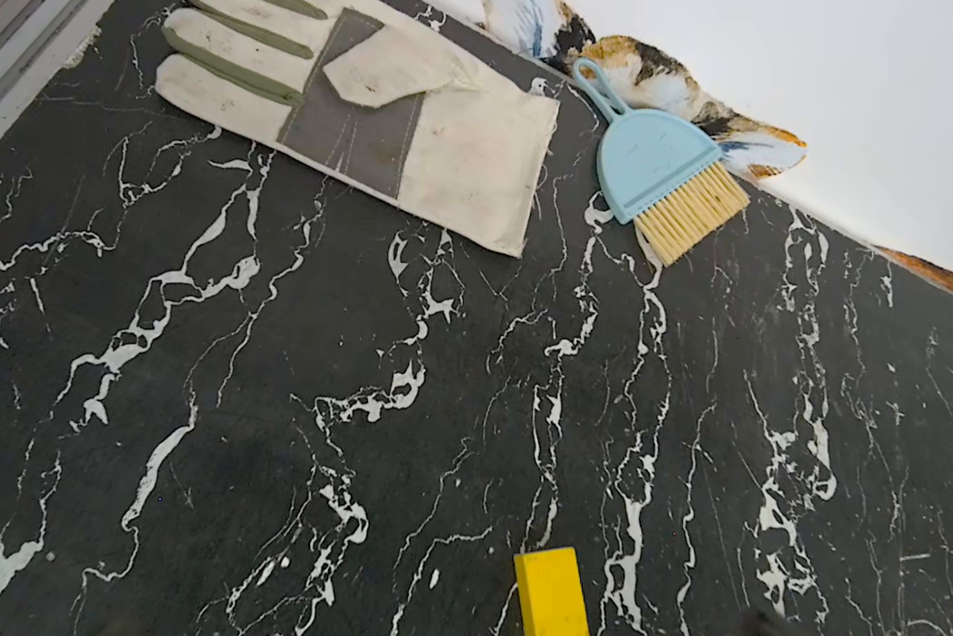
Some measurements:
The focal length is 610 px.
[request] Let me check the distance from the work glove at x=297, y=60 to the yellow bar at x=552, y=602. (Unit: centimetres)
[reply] Approx. 32.9cm.
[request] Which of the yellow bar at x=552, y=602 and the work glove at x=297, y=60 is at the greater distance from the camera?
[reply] The work glove.
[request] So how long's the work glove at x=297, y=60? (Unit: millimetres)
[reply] Approx. 244mm.
